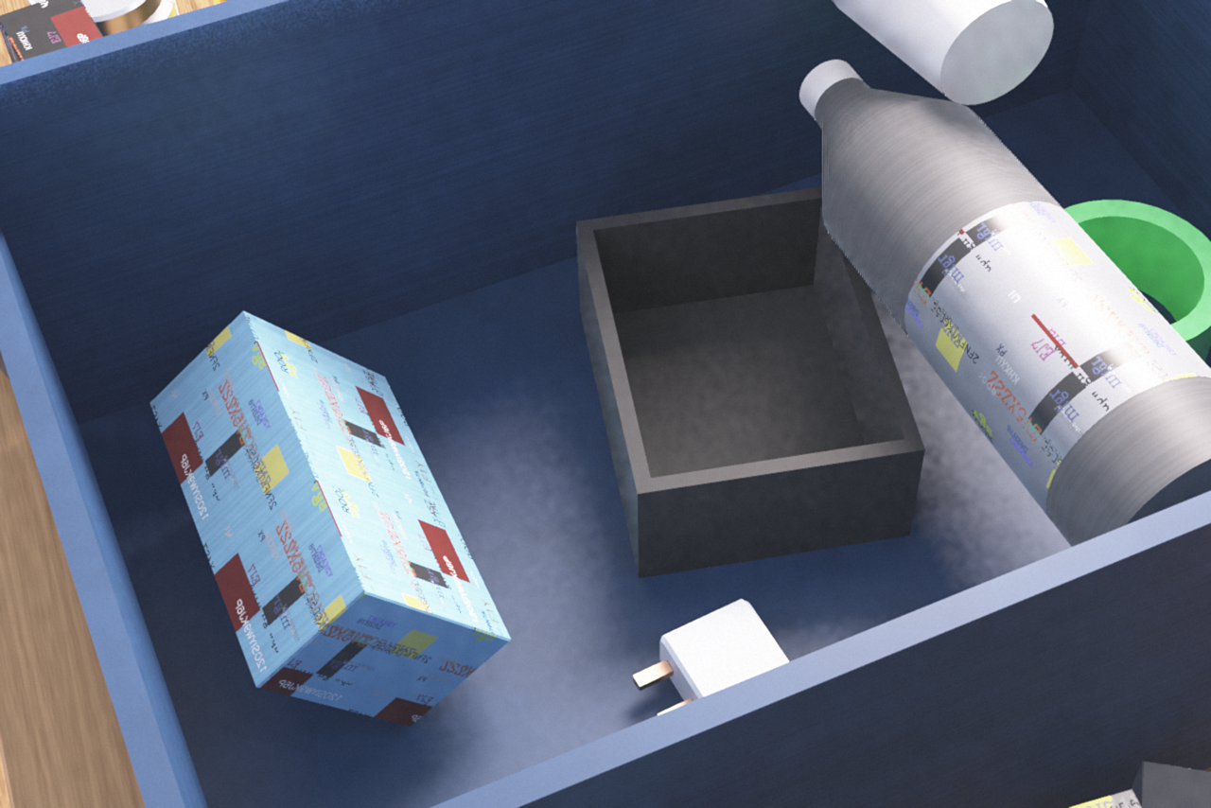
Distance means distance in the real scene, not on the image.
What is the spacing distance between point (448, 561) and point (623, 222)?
0.205m

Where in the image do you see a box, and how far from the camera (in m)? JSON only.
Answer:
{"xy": [324, 526], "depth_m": 0.765}

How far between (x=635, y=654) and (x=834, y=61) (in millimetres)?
309

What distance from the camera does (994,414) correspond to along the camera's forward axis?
782 mm

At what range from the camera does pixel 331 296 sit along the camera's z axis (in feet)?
3.119

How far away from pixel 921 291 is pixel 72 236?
380 mm

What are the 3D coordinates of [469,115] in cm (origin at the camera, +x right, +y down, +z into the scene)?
(-6.5, -13.7, 89.9)

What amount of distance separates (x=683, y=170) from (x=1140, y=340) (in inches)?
12.17

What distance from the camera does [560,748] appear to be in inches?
32.44

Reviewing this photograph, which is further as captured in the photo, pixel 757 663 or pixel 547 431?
pixel 547 431

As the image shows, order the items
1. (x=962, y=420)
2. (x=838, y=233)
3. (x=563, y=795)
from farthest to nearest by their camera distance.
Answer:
1. (x=962, y=420)
2. (x=838, y=233)
3. (x=563, y=795)

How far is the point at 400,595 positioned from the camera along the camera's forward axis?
2.503 feet

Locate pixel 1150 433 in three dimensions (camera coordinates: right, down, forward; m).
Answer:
(0.209, 0.011, 0.724)

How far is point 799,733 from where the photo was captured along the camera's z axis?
615 mm

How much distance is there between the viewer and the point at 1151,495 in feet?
2.340

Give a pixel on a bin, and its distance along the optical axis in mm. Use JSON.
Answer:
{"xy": [744, 384], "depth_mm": 945}

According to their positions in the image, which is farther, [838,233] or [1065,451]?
[838,233]

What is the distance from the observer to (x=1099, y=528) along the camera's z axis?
73.1 centimetres

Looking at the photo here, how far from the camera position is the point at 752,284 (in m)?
0.977
